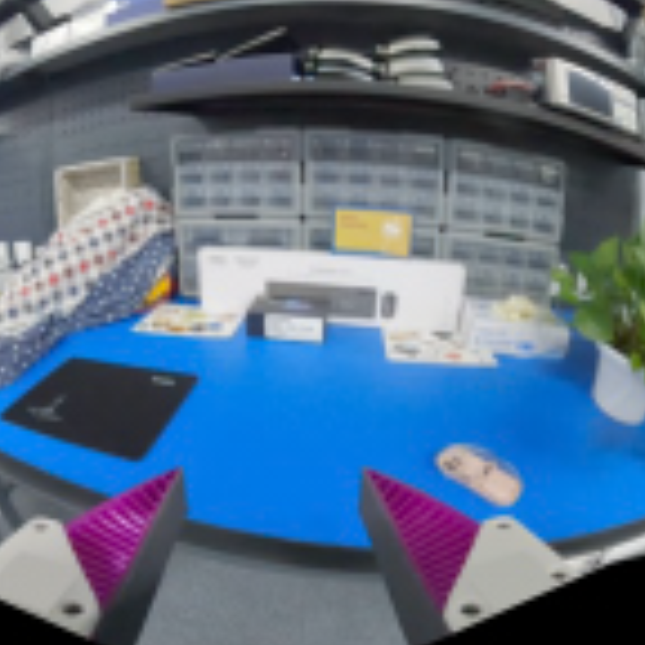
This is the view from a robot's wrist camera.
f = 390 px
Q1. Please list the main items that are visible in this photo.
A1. Mouse, black mat, boxes, potted plant, patterned cloth, storage drawers, shelves

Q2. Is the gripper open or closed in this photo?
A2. The gripper is open.

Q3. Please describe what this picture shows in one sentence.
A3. The picture shows a blue work surface with a black mat, a pale computer mouse, several boxes and a potted plant, with clear storage drawers and shelving behind it and two gripper fingers in the foreground.

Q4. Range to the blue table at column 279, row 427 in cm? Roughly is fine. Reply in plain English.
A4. The camera sees the blue table at column 279, row 427 at a depth of 49 cm.

